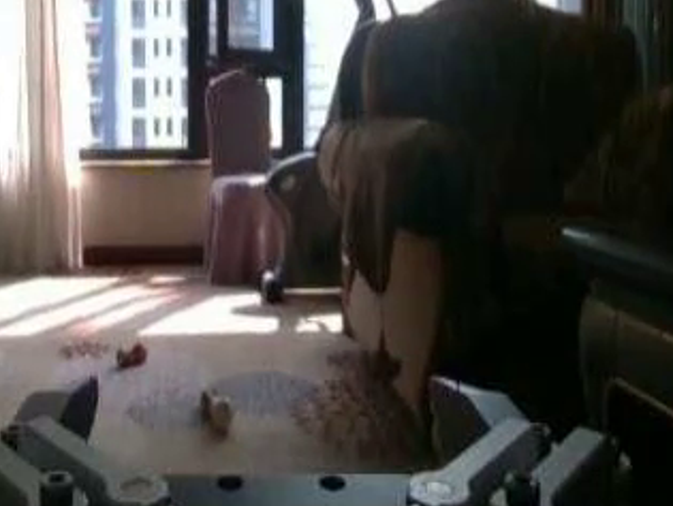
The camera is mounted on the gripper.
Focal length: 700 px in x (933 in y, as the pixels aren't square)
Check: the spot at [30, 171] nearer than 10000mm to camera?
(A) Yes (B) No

A

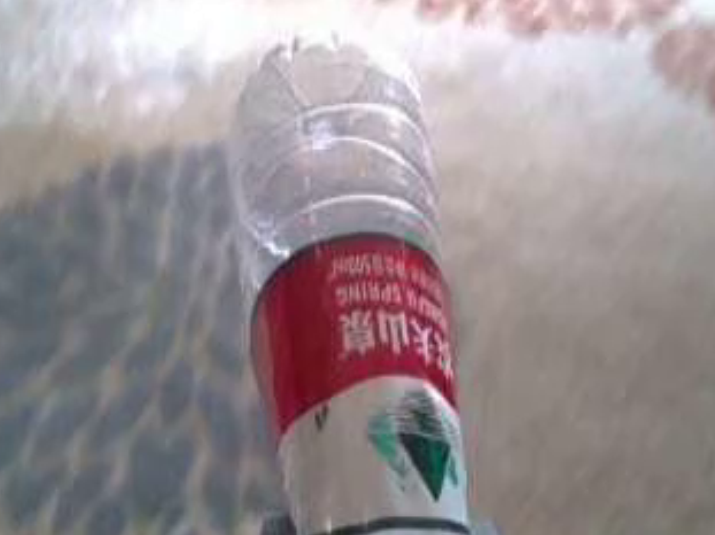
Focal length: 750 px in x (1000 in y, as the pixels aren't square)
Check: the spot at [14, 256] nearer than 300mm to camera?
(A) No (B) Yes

A

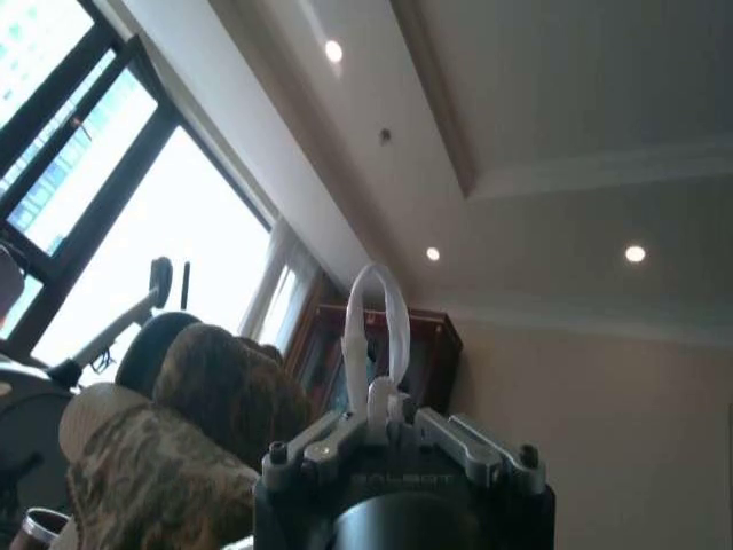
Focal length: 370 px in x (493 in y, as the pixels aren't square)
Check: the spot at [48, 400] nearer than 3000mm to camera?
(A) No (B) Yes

B

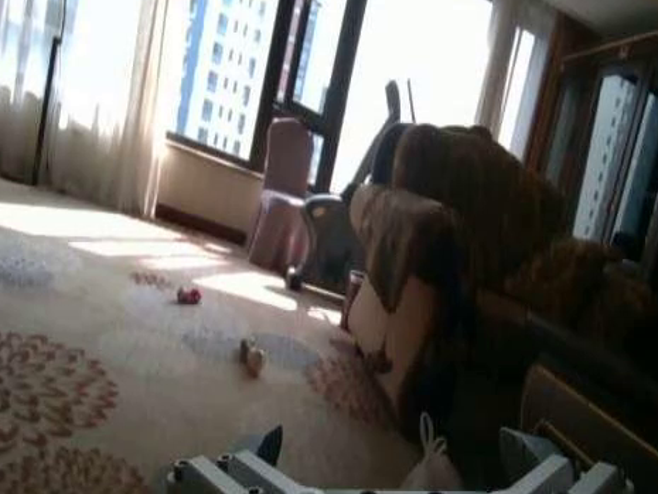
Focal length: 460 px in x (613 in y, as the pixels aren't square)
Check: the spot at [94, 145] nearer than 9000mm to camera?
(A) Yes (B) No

A

